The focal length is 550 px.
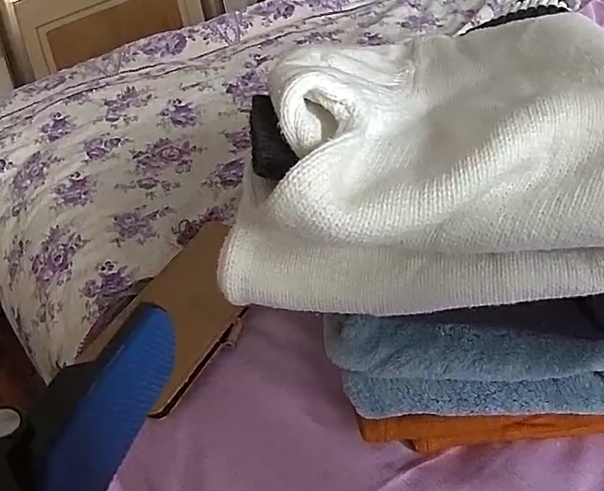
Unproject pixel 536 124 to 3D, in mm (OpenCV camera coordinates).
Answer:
(72, -36, 154)

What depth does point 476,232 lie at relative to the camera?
162 millimetres

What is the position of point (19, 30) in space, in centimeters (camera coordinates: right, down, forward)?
(-74.6, -50.3, 118.6)

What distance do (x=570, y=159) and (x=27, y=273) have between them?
18.56 inches

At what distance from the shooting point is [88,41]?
1321 mm

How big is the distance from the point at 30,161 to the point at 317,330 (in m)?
0.411

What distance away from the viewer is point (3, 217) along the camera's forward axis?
0.527 metres

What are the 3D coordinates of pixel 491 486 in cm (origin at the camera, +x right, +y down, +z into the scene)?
(9.0, 12.6, 24.8)

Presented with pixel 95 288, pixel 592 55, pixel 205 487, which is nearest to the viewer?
pixel 592 55

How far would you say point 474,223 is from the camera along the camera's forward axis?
16.1 centimetres

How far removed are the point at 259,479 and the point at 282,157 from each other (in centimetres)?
18.3

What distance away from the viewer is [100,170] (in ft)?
1.749

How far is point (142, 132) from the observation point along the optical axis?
58.5 centimetres

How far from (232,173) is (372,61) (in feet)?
0.835

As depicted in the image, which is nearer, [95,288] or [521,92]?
[521,92]

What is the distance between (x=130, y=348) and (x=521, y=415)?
0.677 feet

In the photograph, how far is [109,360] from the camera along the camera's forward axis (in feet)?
0.306

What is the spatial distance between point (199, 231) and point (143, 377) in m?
0.341

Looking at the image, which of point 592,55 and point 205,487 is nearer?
point 592,55

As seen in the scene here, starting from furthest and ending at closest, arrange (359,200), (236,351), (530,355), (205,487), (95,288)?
(95,288) → (236,351) → (205,487) → (530,355) → (359,200)

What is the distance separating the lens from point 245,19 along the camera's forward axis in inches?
31.18

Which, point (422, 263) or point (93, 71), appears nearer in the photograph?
point (422, 263)

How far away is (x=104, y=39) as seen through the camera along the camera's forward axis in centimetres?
134.1
